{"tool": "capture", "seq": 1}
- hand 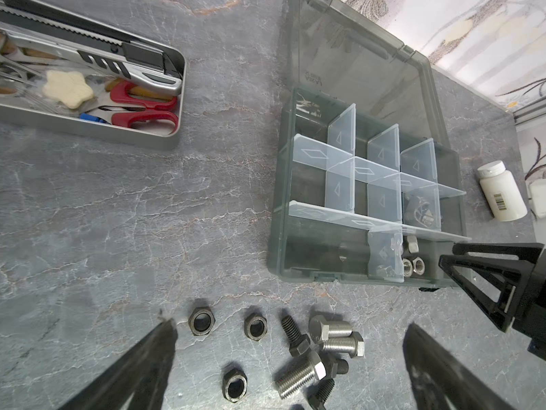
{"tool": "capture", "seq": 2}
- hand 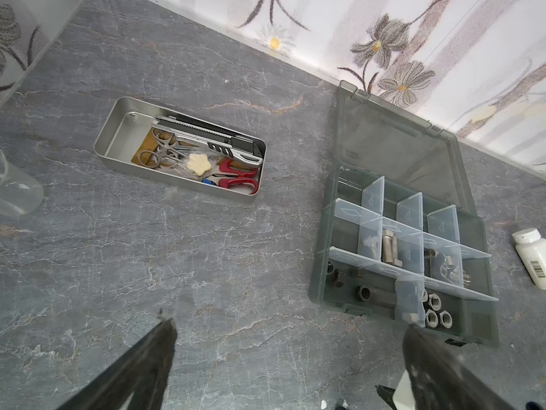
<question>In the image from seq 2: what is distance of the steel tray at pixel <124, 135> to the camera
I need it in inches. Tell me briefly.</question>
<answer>Estimated at 11.7 in.</answer>
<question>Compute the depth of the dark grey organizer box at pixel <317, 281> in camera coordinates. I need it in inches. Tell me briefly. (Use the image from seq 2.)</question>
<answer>11.4 in.</answer>
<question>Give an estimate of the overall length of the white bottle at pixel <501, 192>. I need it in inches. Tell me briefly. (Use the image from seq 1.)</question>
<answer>Somewhere around 4.5 in.</answer>
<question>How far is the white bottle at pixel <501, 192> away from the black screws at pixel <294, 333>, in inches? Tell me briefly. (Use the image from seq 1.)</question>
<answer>Around 18.6 in.</answer>
